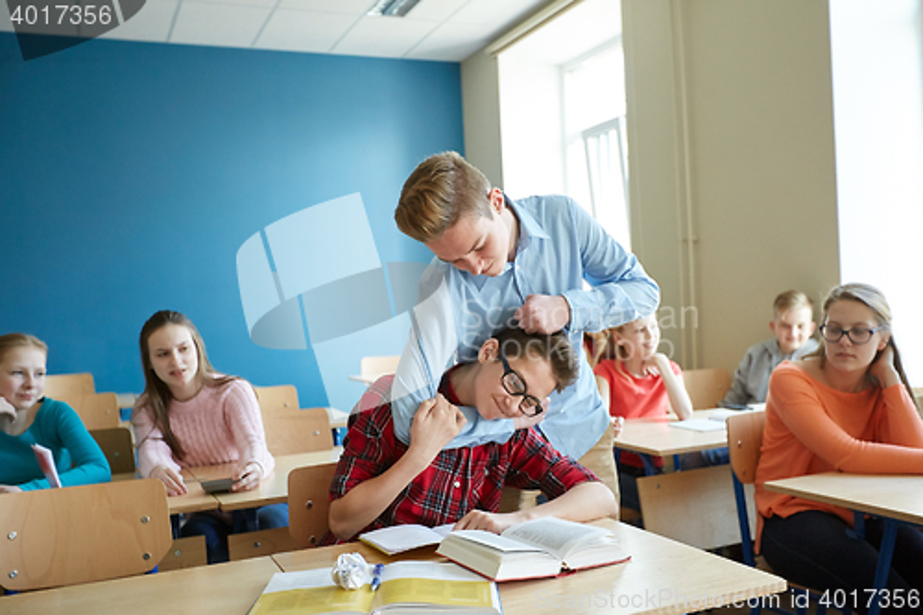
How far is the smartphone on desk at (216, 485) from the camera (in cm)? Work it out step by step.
Opposite edges: (200, 485), (237, 481)
Real span ≈ 11.2 cm
Span in the image = sqrt((237 - 200)^2 + (485 - 481)^2) = 37 px
Focal length ≈ 760 px
Depth = focal length * real span / span in the image = 760 * 11.2 / 37 = 230.1 cm
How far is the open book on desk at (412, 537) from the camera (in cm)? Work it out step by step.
Opposite edges: (359, 540), (453, 524)
Real span ≈ 18.0 cm
Span in the image = sqrt((453 - 359)^2 + (540 - 524)^2) = 95 px
Depth = focal length * real span / span in the image = 760 * 18.0 / 95 = 144.0 cm
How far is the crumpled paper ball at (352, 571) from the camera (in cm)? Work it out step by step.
Opposite edges: (331, 571), (372, 571)
Real span ≈ 6.5 cm
Span in the image = 372 - 331 = 41 px
Depth = focal length * real span / span in the image = 760 * 6.5 / 41 = 120.5 cm
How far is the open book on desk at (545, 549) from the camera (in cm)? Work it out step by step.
Opposite edges: (448, 559), (613, 535)
Real span ≈ 28.4 cm
Span in the image = sqrt((613 - 448)^2 + (559 - 535)^2) = 167 px
Depth = focal length * real span / span in the image = 760 * 28.4 / 167 = 129.2 cm
